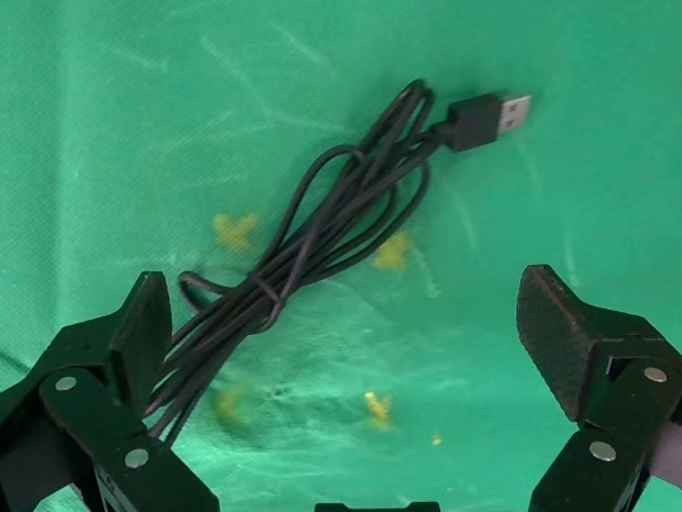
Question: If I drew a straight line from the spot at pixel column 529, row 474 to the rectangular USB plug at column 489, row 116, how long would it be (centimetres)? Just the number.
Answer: 14

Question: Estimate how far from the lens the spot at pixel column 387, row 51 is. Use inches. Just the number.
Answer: 7

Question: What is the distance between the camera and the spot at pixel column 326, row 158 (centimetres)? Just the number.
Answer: 18

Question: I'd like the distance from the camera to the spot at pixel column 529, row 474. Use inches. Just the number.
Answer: 9

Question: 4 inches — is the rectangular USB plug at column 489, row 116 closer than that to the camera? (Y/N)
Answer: N

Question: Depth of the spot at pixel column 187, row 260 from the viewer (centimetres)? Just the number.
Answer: 18

